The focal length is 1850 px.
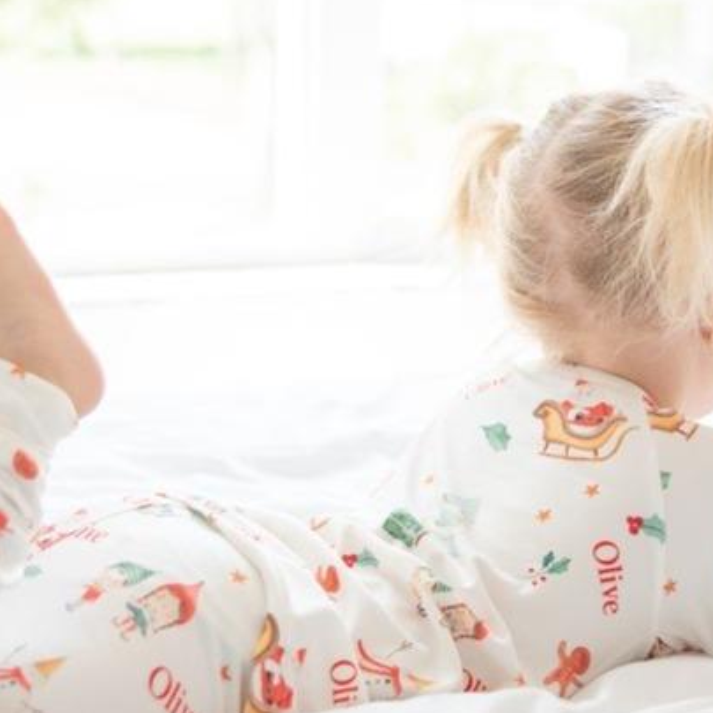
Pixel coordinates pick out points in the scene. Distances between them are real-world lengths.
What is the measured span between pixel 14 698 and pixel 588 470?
0.43m

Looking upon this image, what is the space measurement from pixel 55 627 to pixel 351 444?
703 mm

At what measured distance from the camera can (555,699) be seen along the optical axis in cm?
119

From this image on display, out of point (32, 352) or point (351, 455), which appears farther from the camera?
point (351, 455)

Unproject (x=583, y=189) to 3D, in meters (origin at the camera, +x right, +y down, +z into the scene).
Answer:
(0.17, -0.12, 1.35)

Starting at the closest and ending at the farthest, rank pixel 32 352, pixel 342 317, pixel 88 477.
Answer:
pixel 32 352 < pixel 88 477 < pixel 342 317

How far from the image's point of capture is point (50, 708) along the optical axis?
109 cm

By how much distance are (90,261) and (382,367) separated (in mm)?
418

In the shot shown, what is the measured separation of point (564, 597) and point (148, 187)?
144cm

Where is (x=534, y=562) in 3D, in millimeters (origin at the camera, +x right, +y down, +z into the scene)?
(122, 141, 1262)

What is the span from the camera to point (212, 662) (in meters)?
1.15

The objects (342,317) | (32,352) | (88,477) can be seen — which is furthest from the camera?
(342,317)

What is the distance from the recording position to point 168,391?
84.0 inches

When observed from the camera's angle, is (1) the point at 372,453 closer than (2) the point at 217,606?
No

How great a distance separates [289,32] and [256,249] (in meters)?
0.30

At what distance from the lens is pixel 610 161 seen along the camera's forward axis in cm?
134

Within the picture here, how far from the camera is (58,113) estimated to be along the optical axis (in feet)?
8.20

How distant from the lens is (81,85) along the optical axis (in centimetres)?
248

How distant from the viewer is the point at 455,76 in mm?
2641

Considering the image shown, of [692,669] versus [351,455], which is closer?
[692,669]

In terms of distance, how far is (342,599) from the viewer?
4.03 ft

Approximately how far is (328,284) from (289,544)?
4.06ft

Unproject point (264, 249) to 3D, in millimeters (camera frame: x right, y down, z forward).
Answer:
(-127, -149, 2566)
